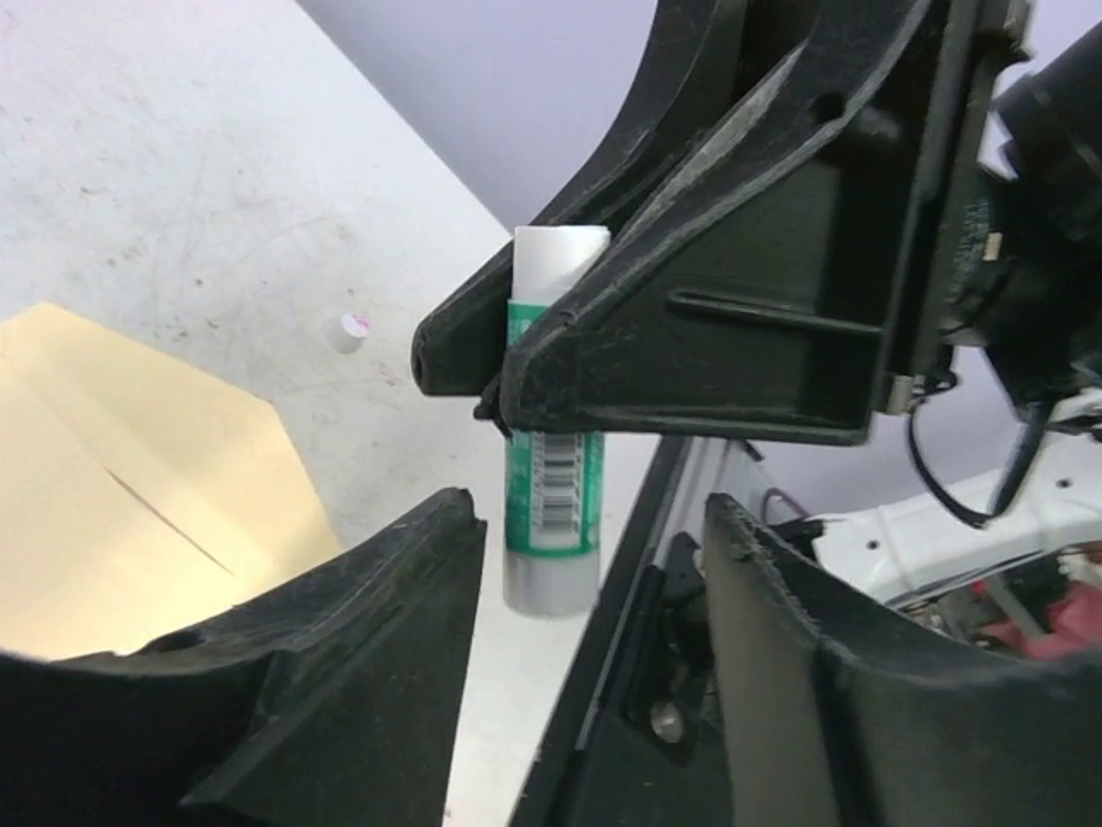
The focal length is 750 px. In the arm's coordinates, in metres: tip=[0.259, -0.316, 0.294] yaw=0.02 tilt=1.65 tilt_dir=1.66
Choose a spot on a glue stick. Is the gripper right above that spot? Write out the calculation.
Glue stick: at (553, 460)
Where the gripper would land: (586, 507)
Gap right in the image ~ -0.015 m
Gap up in the image ~ -0.001 m
Image right, in the arm's axes = (cos(yaw), sin(yaw)) = (cos(0.02), sin(0.02)) = (1.000, 0.020)
Image up, in the arm's axes = (-sin(yaw), cos(yaw)) = (-0.020, 1.000)
Move = gap right * image right + gap up * image up = -0.015 * (1.000, 0.020) + (-0.001) * (-0.020, 1.000) = (-0.015, -0.001) m
New position = tip + move = (0.259, -0.316) + (-0.015, -0.001) = (0.244, -0.317) m
Distance to move = sqrt((-0.015)**2 + (-0.001)**2) = 0.015 m
Lined up (within 0.02 m)? 0.015 < 0.02, so yes
